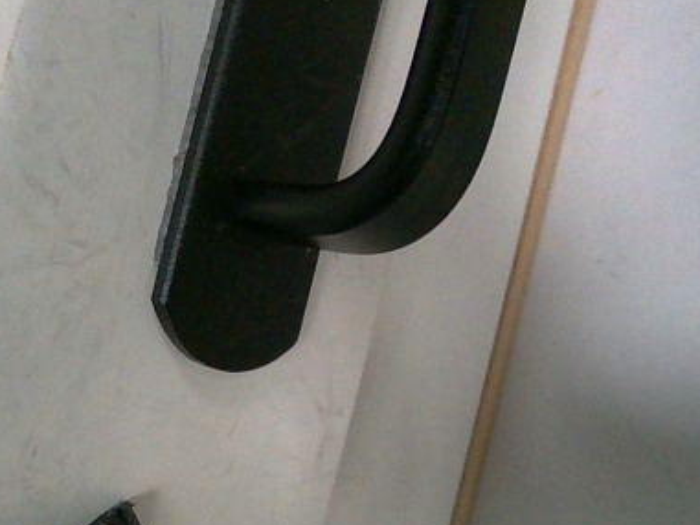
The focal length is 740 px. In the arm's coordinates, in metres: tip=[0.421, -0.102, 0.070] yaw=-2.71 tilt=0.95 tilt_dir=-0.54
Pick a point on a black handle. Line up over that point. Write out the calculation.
Black handle: pixel (247, 228)
Going straight down, the gripper lands at: (677, 504)
Offset right in the picture ≈ -0.014 m
Offset up in the picture ≈ 0.035 m
Picture right, in the arm's axes = (cos(yaw), sin(yaw)) = (cos(-2.71), sin(-2.71)) = (-0.908, -0.418)
Picture up, in the arm's axes = (-sin(yaw), cos(yaw)) = (0.418, -0.908)
Move = offset right × picture right + offset up × picture up = -0.014 × (-0.908, -0.418) + 0.035 × (0.418, -0.908) = (0.027, -0.026) m
Goal = tip + move = (0.421, -0.102) + (0.027, -0.026) = (0.448, -0.128) m
Distance to move = √(0.027² + (-0.026)²) = 0.037 m
Lined up before moving (within 0.02 m)? 0.037 ≥ 0.02, so no
